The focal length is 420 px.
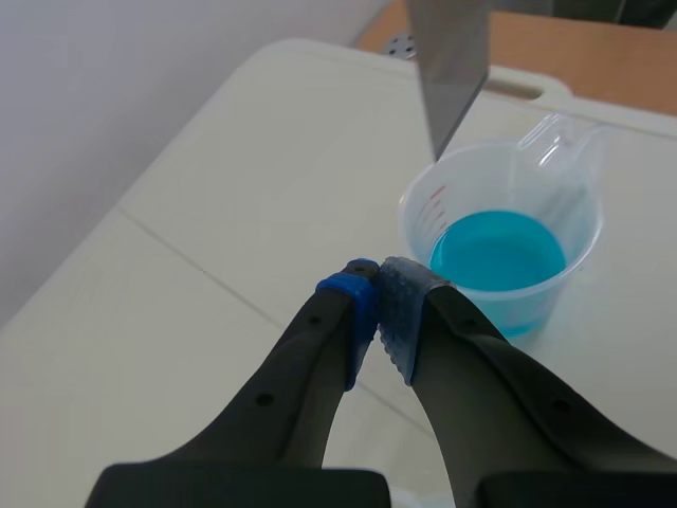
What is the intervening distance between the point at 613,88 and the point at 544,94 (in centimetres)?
29.5

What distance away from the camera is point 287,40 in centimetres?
47.5

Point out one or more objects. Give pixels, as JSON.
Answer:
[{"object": "blue beaker", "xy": [499, 258]}]

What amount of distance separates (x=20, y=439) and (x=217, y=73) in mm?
500

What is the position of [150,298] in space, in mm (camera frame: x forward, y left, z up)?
(362, 167, -32)

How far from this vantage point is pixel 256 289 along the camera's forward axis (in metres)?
0.331

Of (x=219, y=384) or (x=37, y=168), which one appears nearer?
(x=219, y=384)

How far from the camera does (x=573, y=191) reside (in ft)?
0.707

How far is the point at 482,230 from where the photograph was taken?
26.7 centimetres

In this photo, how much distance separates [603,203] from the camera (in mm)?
273

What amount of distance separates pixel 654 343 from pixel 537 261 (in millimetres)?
75

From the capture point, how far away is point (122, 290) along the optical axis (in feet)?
1.240

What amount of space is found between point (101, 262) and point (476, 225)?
1.153 ft

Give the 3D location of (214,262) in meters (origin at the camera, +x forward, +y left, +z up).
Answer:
(0.358, 0.110, -0.001)

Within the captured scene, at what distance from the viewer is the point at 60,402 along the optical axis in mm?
342

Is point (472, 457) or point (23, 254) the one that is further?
point (23, 254)

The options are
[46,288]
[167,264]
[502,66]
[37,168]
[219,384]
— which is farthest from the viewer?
[502,66]

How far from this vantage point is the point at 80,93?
0.478m
